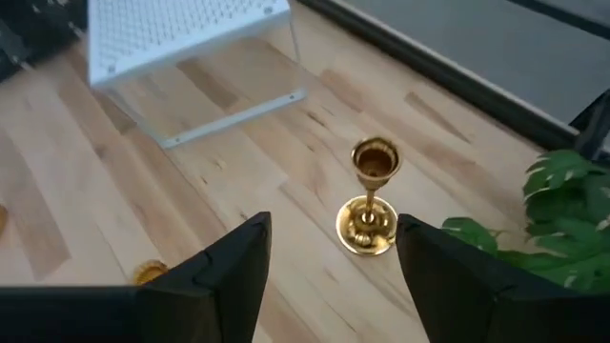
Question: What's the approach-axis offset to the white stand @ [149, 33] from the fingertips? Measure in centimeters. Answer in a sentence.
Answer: Measured along the approach axis, the fingertips are short of the white stand @ [149, 33] by 26.5 cm.

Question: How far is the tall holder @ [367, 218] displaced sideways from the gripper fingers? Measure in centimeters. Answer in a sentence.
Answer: Measured sideways from the fingers, the position of the tall holder @ [367, 218] is 5.8 cm right.

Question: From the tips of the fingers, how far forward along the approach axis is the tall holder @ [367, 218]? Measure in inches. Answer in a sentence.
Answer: In the gripper's forward direction, the gap from the tips to the tall holder @ [367, 218] measures 8.2 in.

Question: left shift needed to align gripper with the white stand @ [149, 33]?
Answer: yes

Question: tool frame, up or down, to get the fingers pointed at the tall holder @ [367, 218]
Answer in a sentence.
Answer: In the end effector's frame, the vertical direction toward the tall holder @ [367, 218] is down.

